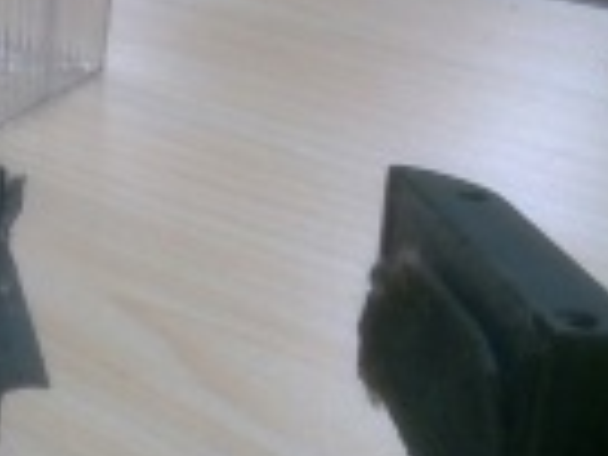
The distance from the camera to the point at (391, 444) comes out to 21.2 cm.
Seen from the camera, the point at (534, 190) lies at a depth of 32.2 cm.
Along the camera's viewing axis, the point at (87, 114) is 32.5 cm out.
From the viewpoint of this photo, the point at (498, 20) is 46.4 cm away.
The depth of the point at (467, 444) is 8.6 cm.
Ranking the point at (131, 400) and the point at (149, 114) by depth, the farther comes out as the point at (149, 114).
